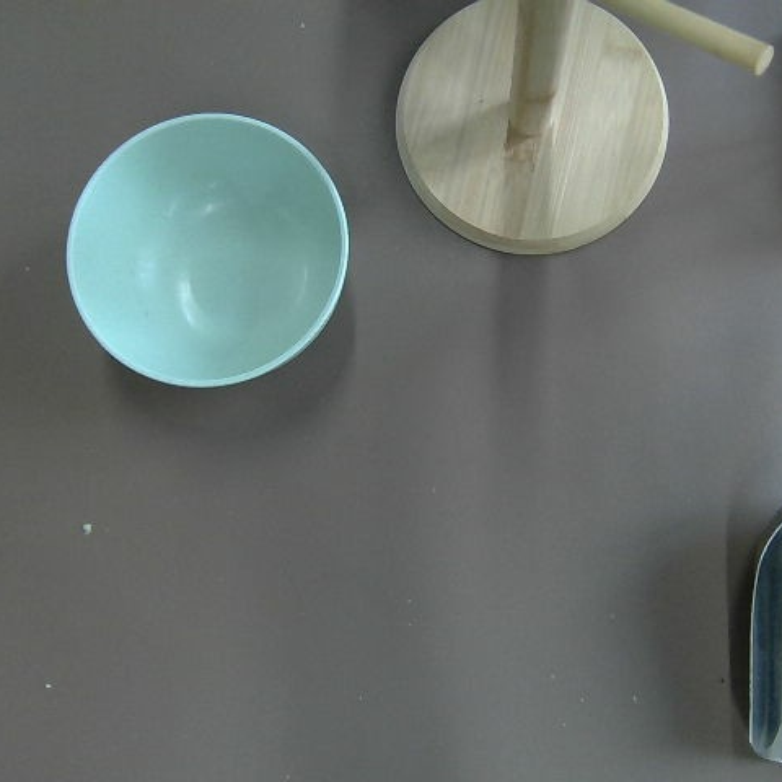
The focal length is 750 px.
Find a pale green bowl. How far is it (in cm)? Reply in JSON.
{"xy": [209, 240], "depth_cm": 40.2}
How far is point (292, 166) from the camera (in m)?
0.371
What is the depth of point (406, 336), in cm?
41.0
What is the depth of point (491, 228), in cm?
40.5
